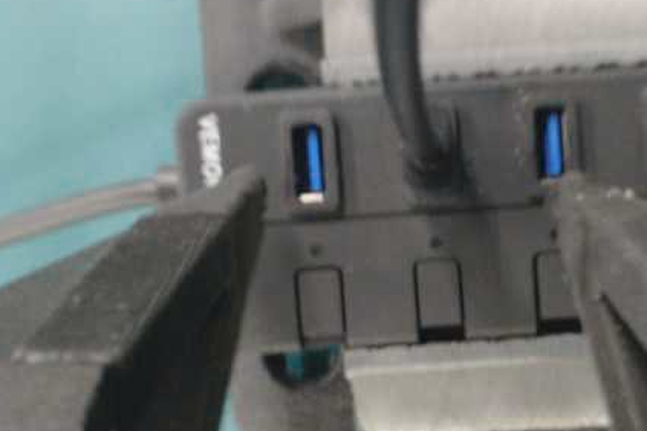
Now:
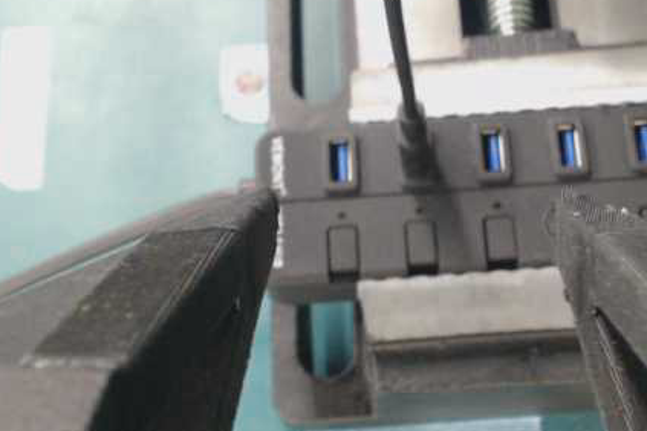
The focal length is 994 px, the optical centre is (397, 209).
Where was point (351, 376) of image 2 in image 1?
[335, 387]
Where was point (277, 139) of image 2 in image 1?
[209, 120]
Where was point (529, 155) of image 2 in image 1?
[610, 148]
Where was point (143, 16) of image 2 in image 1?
out of view
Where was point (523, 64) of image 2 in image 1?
out of view
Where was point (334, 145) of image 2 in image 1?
[300, 130]
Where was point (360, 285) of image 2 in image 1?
[347, 356]
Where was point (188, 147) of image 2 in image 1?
[85, 27]
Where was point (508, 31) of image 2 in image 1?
out of view
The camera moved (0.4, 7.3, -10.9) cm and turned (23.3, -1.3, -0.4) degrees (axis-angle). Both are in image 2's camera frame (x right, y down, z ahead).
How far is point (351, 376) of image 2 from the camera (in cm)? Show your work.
Same point in image 1: (335, 387)
Lens distortion: small
Corrected for the turn = (335, 387) rotated by (-23.3, 1.3, 0.4) degrees = (346, 865)
Shift in y = 865 - 376 = 489 px
Pixels from centre = 865 - 209 = 656 px
Depth = (focal length * move down - pixels from centre * move ahead) / shift = (994 * 7.3 - 656 * (-10.9)) / 489 = (7256.2 - (-7150.4)) / 489 = 14406.6 / 489 = 29.5 cm
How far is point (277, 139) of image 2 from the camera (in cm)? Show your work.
Same point in image 1: (209, 120)
Lens distortion: small
Corrected for the turn = (209, 120) rotated by (-23.3, 1.3, 0.4) degrees = (223, 534)
Shift in y = 534 - 139 = 395 px
Pixels from centre = 534 - 209 = 325 px
Depth = (focal length * move down - pixels from centre * move ahead) / shift = (994 * 7.3 - 325 * (-10.9)) / 395 = (7256.2 - (-3542.5)) / 395 = 10798.7 / 395 = 27.3 cm
